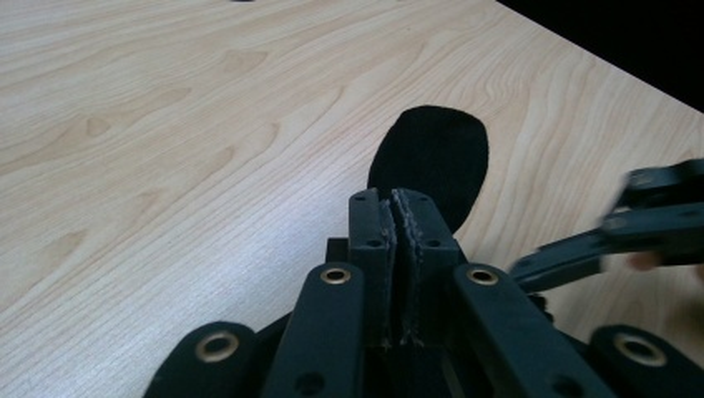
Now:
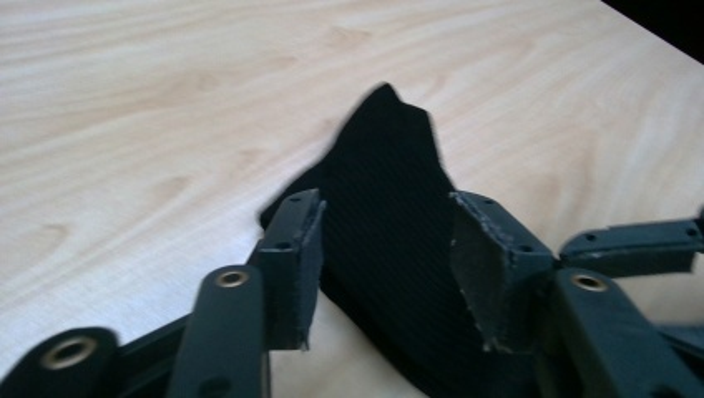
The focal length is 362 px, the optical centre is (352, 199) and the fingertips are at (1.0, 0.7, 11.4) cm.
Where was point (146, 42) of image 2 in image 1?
[20, 92]
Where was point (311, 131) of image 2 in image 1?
[214, 162]
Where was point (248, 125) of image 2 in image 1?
[145, 165]
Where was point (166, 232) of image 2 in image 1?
[64, 294]
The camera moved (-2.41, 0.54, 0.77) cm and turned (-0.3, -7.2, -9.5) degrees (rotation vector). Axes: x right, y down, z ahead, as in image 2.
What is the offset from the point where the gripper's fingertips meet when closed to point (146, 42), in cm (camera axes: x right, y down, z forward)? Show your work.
In image 1: (20, 92)
Lens distortion: small
With the camera's turn undone = (20, 92) rotated by (0.3, 7.2, 9.5) degrees = (114, 55)
Disparity in x = 114 − 146 = -32 px
Pixels from centre = 114 − 352 = -238 px
Depth = (focal length × move right − pixels from centre × move ahead) / disparity = (362 × (-2.41) − (-238) × 0.77) / (-32) = (-872.42 − (-183.26)) / (-32) = -689.16 / (-32) = 21.5 cm
Right of the camera ≈ -12.4 cm
Down from the camera ≈ -9.5 cm
From the fingertips = (right, down, depth) − fingertips = (-12.4, -9.5, 21.5) − (1.0, 0.7, 11.4) = (-13.4, -10.2, 10.1) cm
Would closing now pinch that exact spot? no
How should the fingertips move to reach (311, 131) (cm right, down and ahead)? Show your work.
In image 1: (214, 162)
Lens distortion: small
With the camera's turn undone = (214, 162) rotated by (0.3, 7.2, 9.5) degrees = (271, 144)
Disparity in x = 271 − 311 = -40 px
Pixels from centre = 271 − 352 = -81 px
Depth = (focal length × move right − pixels from centre × move ahead) / disparity = (362 × (-2.41) − (-81) × 0.77) / (-40) = (-872.42 − (-62.37)) / (-40) = -810.05 / (-40) = 20.3 cm
Right of the camera = (x − centre x) × depth / focal length = (311 − 352) × 20.3 / 362 = -2.3 cm
Down from the camera = (y − centre y) × depth / focal length = (131 − 199) × 20.3 / 362 = -3.8 cm
From the fingertips = (right, down, depth) − fingertips = (-2.3, -3.8, 20.3) − (1.0, 0.7, 11.4) = (-3.3, -4.5, 8.9) cm
Would closing now pinch that exact spot? no
